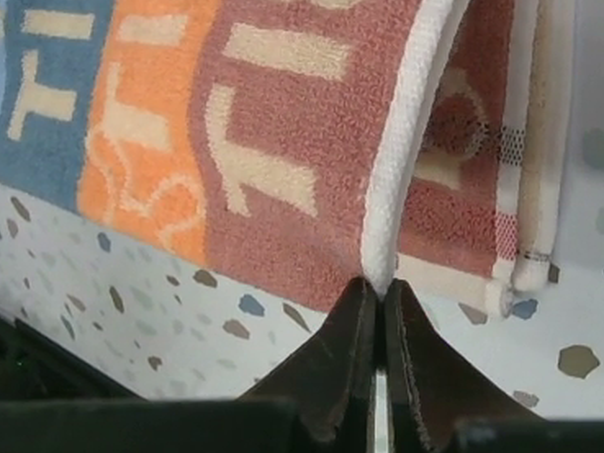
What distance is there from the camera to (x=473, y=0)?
15.6cm

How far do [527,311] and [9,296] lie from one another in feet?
1.571

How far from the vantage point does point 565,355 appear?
20.7 cm

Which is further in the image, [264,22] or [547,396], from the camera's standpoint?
[547,396]

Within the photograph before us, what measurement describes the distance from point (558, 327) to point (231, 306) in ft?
0.582

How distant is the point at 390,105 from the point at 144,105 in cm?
8.9

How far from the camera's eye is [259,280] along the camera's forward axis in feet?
0.560

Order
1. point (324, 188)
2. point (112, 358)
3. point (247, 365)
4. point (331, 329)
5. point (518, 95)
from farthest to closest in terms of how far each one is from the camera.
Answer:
point (112, 358)
point (247, 365)
point (518, 95)
point (324, 188)
point (331, 329)

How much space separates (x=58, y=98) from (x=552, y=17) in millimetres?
162

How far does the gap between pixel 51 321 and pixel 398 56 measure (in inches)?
18.18

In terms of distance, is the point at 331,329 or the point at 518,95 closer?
the point at 331,329

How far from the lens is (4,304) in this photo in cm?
58.5

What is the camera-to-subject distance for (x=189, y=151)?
17.7 cm

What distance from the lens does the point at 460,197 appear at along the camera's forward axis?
0.183 m

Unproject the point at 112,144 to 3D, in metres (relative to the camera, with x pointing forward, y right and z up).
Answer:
(0.205, -0.057, 0.025)

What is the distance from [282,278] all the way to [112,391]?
37.9cm

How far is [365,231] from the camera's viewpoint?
132 millimetres

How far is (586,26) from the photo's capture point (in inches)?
6.09

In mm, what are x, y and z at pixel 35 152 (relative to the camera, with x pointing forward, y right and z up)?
(241, -93, 26)

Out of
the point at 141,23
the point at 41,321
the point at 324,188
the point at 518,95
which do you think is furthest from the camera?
the point at 41,321

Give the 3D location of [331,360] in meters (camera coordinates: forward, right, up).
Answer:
(0.094, 0.004, -0.019)

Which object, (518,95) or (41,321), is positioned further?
(41,321)

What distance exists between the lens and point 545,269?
7.51 inches
